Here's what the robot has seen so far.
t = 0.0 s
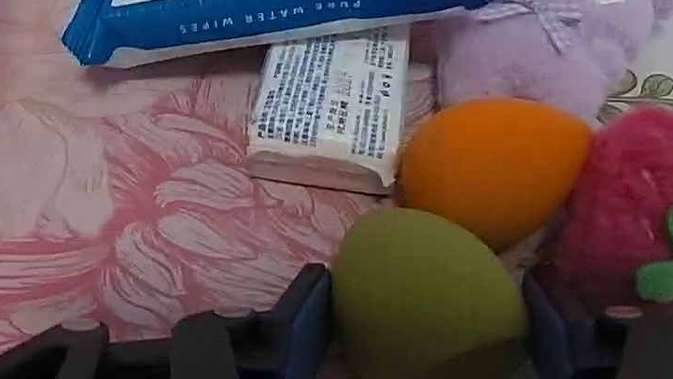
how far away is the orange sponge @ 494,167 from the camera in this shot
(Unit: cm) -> About 16.8 cm
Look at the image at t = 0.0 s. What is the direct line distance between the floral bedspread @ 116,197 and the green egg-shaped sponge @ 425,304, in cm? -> About 9.6 cm
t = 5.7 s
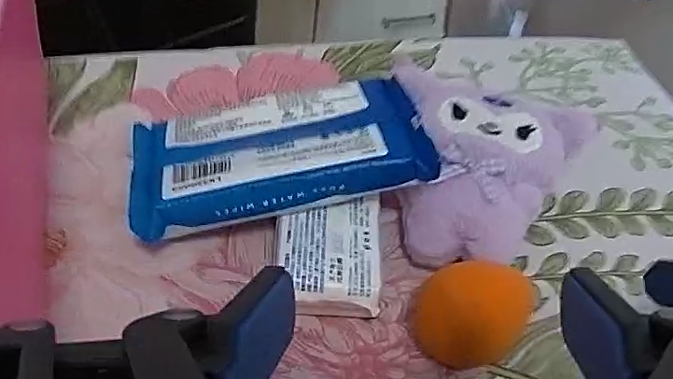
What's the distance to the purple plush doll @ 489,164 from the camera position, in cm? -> About 30.2 cm
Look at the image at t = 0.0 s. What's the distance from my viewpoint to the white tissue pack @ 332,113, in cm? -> About 18.4 cm
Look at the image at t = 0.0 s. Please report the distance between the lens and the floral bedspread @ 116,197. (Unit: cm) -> About 17.5 cm
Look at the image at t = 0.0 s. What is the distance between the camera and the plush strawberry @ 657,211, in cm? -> About 16.1 cm
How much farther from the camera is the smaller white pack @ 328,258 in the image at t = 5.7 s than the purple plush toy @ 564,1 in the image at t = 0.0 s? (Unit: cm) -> 3.7 cm
